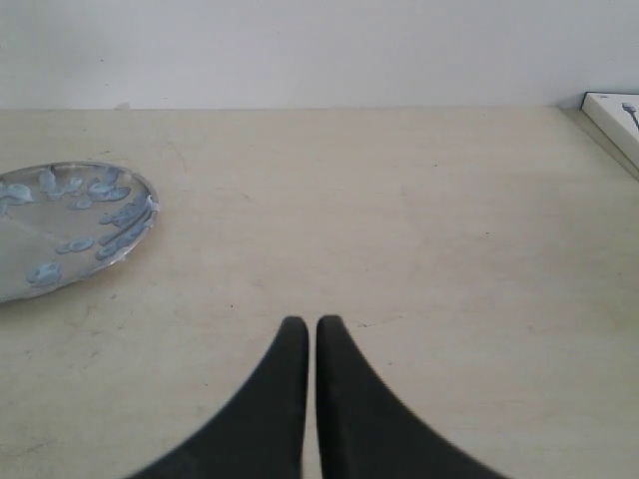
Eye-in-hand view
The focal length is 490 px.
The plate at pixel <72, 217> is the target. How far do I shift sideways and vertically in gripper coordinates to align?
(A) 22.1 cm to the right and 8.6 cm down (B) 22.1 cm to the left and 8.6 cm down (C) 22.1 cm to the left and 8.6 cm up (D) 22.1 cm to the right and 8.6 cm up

(B) 22.1 cm to the left and 8.6 cm down

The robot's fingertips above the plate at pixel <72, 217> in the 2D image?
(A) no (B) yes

(A) no

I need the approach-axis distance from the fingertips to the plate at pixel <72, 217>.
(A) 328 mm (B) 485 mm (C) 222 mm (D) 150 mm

(A) 328 mm

